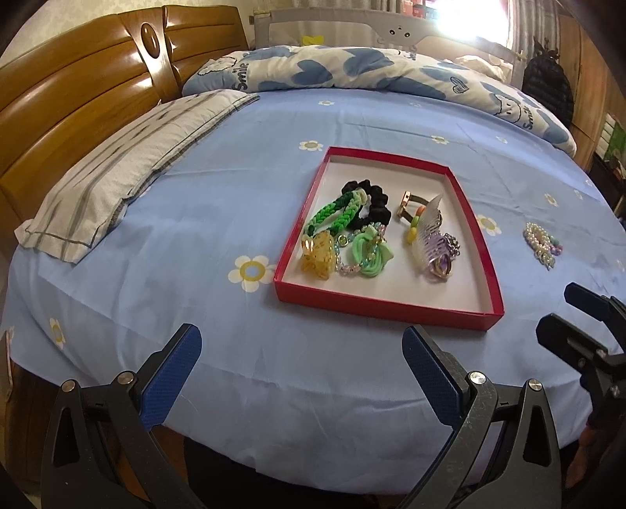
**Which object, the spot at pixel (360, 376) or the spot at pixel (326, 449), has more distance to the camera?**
It's the spot at pixel (360, 376).

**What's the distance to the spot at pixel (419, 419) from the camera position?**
Roughly 5.4 in from the viewpoint.

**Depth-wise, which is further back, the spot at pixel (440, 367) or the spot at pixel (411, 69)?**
The spot at pixel (411, 69), it's more distant.

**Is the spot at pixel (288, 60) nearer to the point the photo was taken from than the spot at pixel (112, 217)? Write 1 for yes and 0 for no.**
0

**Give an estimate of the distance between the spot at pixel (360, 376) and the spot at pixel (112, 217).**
Estimated: 15.8 in.

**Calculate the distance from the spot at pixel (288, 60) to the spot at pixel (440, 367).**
Approximately 40.2 in.

